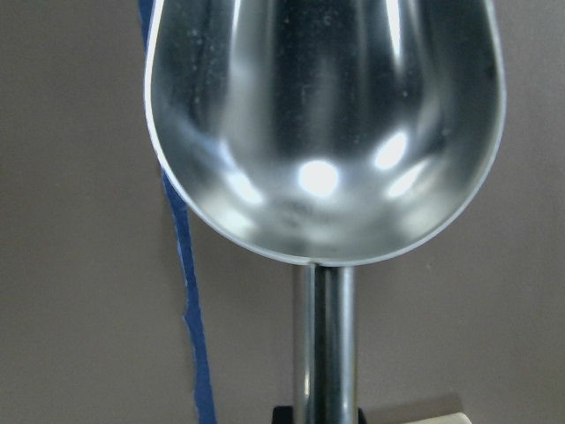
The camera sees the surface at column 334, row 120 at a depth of 15.2 cm.
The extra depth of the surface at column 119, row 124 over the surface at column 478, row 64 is 4.8 cm.
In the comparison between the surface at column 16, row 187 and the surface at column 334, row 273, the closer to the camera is the surface at column 334, row 273.
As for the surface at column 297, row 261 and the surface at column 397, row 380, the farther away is the surface at column 397, row 380.
